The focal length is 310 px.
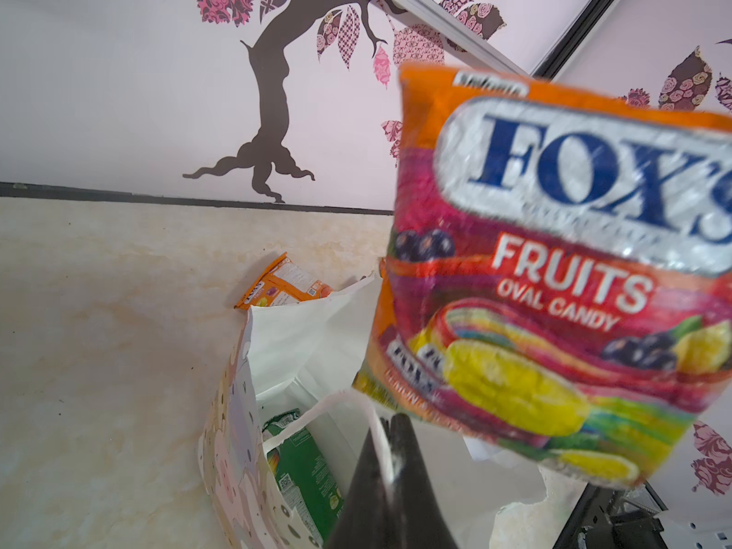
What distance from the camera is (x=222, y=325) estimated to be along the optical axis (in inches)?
18.08

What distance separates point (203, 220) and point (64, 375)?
0.277 meters

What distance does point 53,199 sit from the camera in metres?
0.459

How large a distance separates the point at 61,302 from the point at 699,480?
114.6 cm

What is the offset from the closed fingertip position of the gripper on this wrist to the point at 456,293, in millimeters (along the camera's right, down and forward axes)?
(24, -41, 4)

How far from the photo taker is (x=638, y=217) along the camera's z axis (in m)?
0.080

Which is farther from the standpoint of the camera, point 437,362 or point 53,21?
point 53,21

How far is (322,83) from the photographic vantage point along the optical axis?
55.5cm

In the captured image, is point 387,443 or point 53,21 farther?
point 53,21

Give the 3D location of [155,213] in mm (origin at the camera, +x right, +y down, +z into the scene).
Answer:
(-336, -93, 518)

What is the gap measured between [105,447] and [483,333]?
40.2 centimetres

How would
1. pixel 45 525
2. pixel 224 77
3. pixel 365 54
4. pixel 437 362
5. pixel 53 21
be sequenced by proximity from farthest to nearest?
1. pixel 365 54
2. pixel 224 77
3. pixel 53 21
4. pixel 45 525
5. pixel 437 362

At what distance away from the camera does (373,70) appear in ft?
1.891

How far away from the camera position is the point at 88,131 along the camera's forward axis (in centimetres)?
45.5

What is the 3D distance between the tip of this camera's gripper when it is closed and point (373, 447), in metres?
0.019

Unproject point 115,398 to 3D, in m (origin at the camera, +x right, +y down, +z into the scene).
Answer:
(-0.268, 0.125, 0.359)

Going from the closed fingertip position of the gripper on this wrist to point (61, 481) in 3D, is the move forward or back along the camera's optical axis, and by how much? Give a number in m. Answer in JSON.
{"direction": "forward", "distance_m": 0.213}

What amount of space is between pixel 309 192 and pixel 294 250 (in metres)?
0.180

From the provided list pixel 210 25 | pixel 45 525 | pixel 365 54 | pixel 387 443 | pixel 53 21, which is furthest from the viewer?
pixel 365 54

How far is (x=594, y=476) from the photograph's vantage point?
112 millimetres

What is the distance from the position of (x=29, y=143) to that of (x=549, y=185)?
2.056ft

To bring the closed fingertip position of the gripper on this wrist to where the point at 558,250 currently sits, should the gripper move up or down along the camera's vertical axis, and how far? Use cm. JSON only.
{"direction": "up", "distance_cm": 5.4}

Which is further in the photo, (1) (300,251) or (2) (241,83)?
(1) (300,251)

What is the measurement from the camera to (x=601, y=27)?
2.114ft

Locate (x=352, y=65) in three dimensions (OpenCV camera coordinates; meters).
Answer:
(-0.023, -0.359, 0.552)

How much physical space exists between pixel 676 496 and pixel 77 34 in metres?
1.286

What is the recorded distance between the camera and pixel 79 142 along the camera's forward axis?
0.460 m
